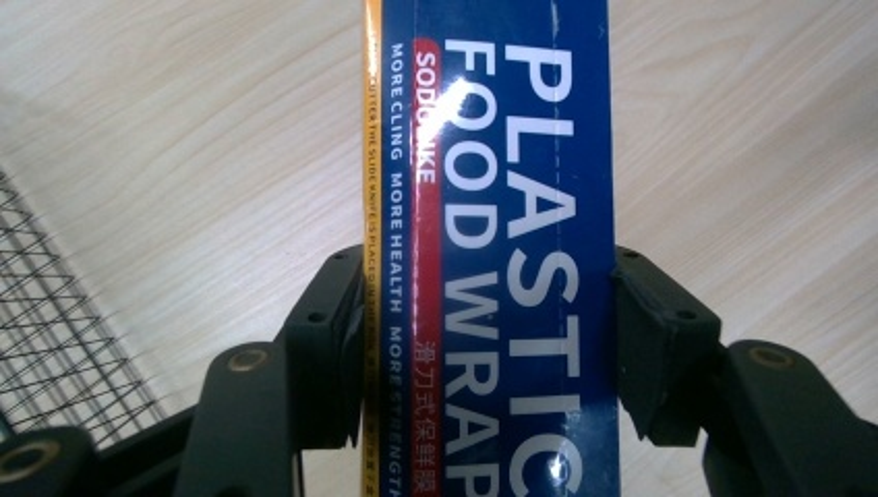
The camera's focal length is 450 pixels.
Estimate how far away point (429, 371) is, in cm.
7.7
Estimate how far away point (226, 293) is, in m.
0.238
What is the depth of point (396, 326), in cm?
7.8
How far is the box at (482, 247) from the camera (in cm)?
8.2
